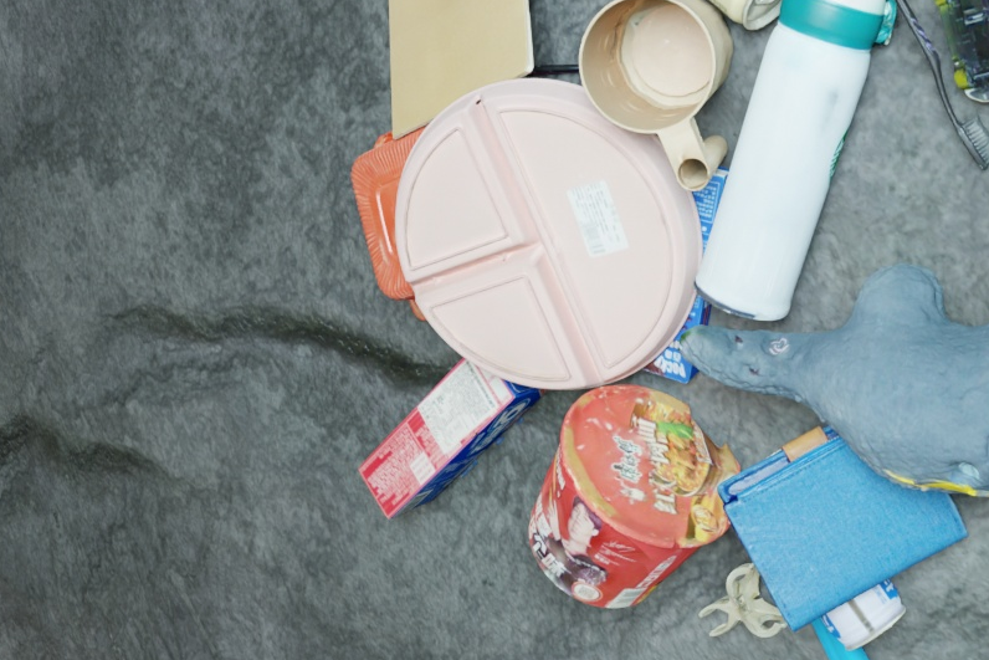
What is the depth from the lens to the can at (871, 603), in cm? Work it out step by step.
Opposite edges: (784, 447), (875, 639)
True span across the view ≈ 14.5 cm
Apparent span = sqrt((875 - 784)^2 + (639 - 447)^2) = 212 px
Focal length ≈ 1140 px
Distance from the camera = focal length * true span / apparent span = 1140 * 14.5 / 212 = 78.0 cm
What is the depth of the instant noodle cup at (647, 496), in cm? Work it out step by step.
Opposite edges: (627, 383), (627, 607)
True span across the view ≈ 16.0 cm
Apparent span = 607 - 383 = 224 px
Distance from the camera = focal length * true span / apparent span = 1140 * 16.0 / 224 = 81.4 cm
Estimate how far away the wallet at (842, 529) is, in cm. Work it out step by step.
Opposite edges: (768, 590), (947, 492)
True span across the view ≈ 13.1 cm
Apparent span = sqrt((947 - 768)^2 + (590 - 492)^2) = 204 px
Distance from the camera = focal length * true span / apparent span = 1140 * 13.1 / 204 = 73.2 cm
